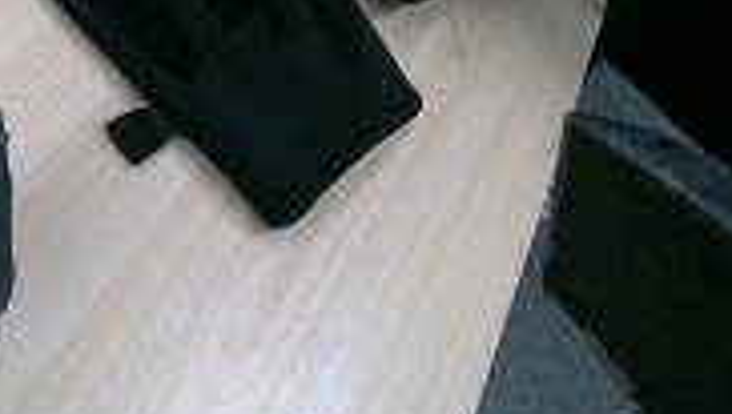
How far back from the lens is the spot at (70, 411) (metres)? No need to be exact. Approximately 0.19 m.
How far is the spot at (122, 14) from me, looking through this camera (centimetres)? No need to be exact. About 23 cm from the camera.
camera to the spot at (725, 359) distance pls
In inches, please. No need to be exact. 3 in.
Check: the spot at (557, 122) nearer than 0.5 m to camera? Yes
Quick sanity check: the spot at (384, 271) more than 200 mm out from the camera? Yes
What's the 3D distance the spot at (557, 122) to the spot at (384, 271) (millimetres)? Around 124 mm, point to point.
